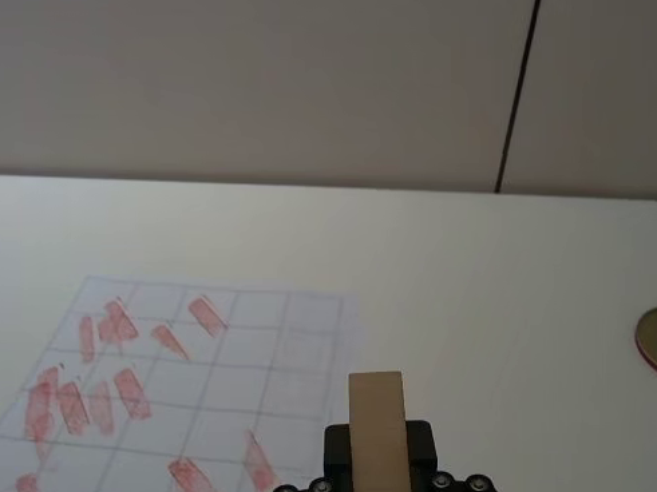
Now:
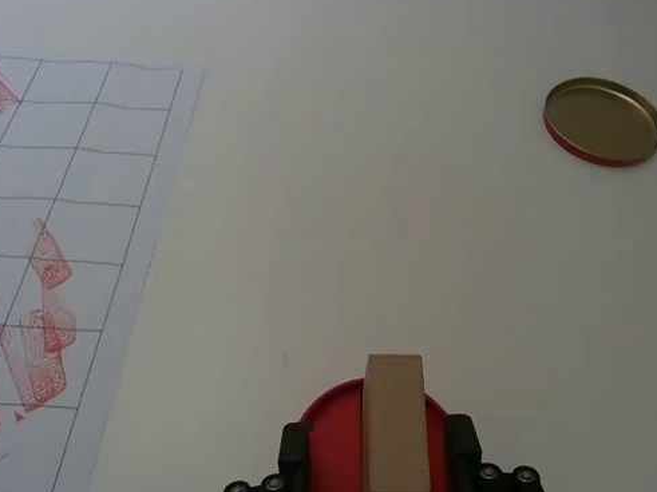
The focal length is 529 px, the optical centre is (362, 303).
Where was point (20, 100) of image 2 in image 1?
[226, 325]
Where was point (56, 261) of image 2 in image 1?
[263, 466]
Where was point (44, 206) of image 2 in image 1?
[251, 419]
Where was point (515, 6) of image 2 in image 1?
[601, 237]
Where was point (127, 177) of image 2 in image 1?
[310, 393]
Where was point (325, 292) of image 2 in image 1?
out of view
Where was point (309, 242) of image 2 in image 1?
[455, 455]
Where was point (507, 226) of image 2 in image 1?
[614, 443]
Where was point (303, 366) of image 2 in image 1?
out of view
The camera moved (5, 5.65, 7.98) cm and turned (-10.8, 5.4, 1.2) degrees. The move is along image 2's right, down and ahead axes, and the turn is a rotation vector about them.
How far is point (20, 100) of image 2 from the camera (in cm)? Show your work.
In image 1: (226, 325)
Lens distortion: small
Corrected for the turn = (226, 325) rotated by (10.8, -5.4, -1.2) degrees = (169, 227)
Parallax in x = 169 − 20 = 149 px
Pixels from centre = 169 − 362 = -193 px
Depth = (focal length × move right − pixels from centre × move ahead) ÷ parallax = (529 × 5 − (-193) × 7.98) ÷ 149 = (2645 − (-1540.14)) ÷ 149 = 4185.14 ÷ 149 = 28.1 cm
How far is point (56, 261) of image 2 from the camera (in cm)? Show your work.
In image 1: (263, 466)
Lens distortion: small
Corrected for the turn = (263, 466) rotated by (10.8, -5.4, -1.2) degrees = (218, 366)
Parallax in x = 218 − 56 = 162 px
Pixels from centre = 218 − 362 = -144 px
Depth = (focal length × move right − pixels from centre × move ahead) ÷ parallax = (529 × 5 − (-144) × 7.98) ÷ 162 = (2645 − (-1149.12)) ÷ 162 = 3794.12 ÷ 162 = 23.4 cm
